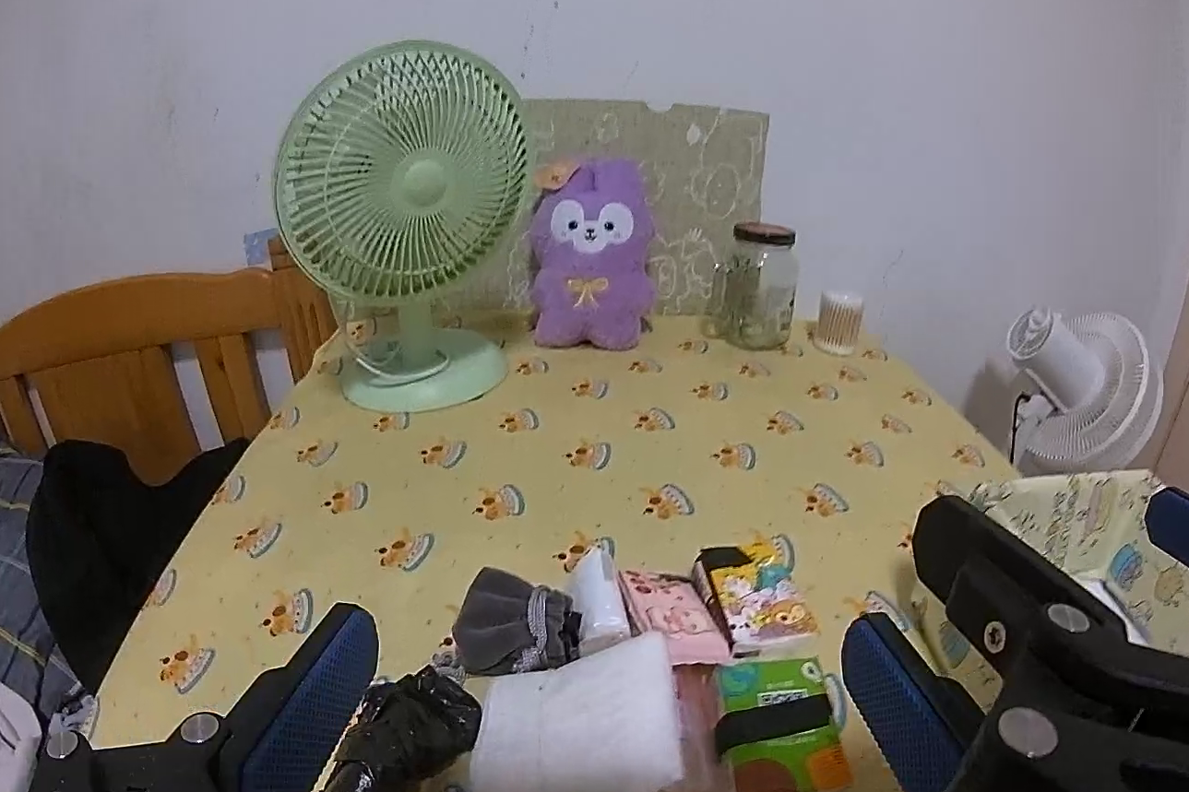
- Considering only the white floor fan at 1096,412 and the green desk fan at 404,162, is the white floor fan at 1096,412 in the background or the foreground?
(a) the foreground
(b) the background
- (b)
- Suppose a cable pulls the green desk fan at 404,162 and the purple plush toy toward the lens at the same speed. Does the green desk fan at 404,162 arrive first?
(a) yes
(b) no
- (a)
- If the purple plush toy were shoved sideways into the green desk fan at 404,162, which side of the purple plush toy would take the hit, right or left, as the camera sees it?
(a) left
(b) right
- (a)
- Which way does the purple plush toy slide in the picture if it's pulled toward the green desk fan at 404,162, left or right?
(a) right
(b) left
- (b)
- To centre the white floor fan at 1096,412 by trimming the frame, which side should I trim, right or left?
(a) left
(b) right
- (a)
